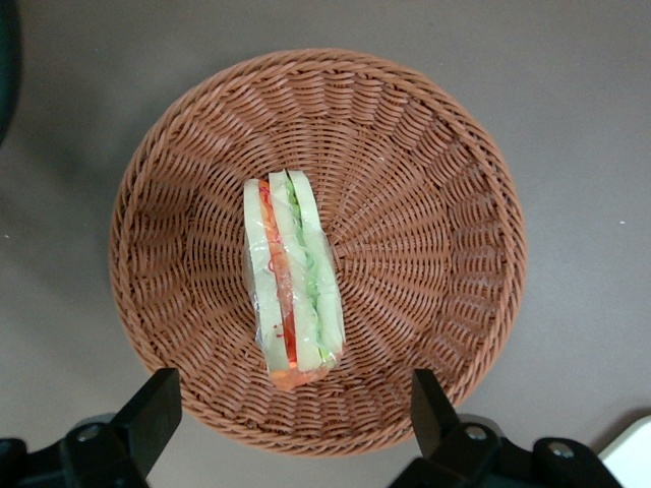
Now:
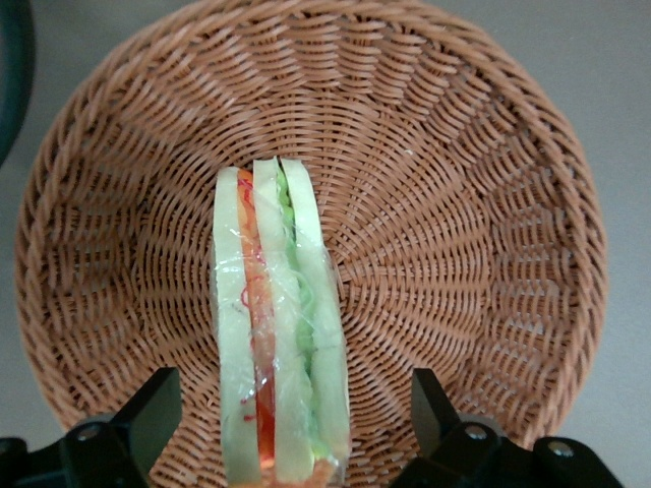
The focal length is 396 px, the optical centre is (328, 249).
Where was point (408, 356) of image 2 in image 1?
[391, 310]
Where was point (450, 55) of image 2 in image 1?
[401, 91]
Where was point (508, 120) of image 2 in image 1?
[446, 133]
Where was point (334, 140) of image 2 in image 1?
[325, 154]
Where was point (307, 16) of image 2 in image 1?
[300, 73]
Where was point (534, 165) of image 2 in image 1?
[469, 163]
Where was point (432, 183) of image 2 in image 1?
[400, 180]
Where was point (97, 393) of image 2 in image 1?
[168, 347]
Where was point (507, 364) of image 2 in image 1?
[464, 311]
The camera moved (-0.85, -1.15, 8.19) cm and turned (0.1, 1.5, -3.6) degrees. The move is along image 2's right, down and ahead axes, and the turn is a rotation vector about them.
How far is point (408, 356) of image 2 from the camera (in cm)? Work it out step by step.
Match in image 1: (391, 310)
Lens distortion: small
With the camera's turn undone = (391, 310) rotated by (-0.1, -1.5, 3.6) degrees = (376, 314)
Shift in y = 314 - 356 = -42 px
Pixels from centre = 314 - 249 = 65 px
Depth = (focal length * move down - pixels from centre * move ahead) / shift = (396 * (-1.15) - 65 * 8.19) / (-42) = (-455.4 - 532.35) / (-42) = -987.75 / (-42) = 23.5 cm
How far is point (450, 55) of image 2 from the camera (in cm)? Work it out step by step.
Match in image 1: (401, 91)
Lens distortion: small
With the camera's turn undone = (401, 91) rotated by (-0.1, -1.5, 3.6) degrees = (400, 97)
Shift in x = 400 - 450 = -50 px
Pixels from centre = 400 - 328 = 72 px
Depth = (focal length * move right - pixels from centre * move ahead) / shift = (396 * (-0.85) - 72 * 8.19) / (-50) = (-336.6 - 589.68) / (-50) = -926.28 / (-50) = 18.5 cm
